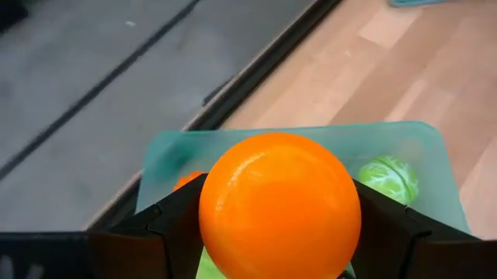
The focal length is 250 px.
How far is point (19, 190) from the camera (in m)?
1.324
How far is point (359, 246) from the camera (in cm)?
8.2
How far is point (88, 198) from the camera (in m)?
1.257
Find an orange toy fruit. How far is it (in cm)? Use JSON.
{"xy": [280, 208], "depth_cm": 6.5}
